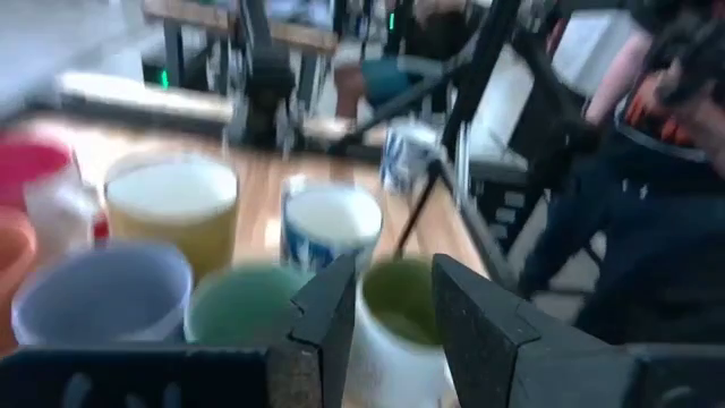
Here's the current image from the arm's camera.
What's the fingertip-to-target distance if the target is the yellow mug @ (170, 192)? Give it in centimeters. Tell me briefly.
The gap is 25.2 cm.
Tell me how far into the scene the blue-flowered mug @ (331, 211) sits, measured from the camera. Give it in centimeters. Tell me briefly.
31.2 cm from the camera.
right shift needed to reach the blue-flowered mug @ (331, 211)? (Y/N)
N
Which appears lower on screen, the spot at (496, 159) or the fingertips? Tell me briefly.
In the image, the fingertips appear lower than the spot at (496, 159).
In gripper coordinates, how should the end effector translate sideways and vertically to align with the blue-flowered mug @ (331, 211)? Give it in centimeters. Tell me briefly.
Shift 4.0 cm left and 5.5 cm down.
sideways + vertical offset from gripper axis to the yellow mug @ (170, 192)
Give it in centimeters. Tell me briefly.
The gripper should go 16.8 cm left and 3.4 cm down.
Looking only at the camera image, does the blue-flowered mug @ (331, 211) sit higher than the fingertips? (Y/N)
Y.
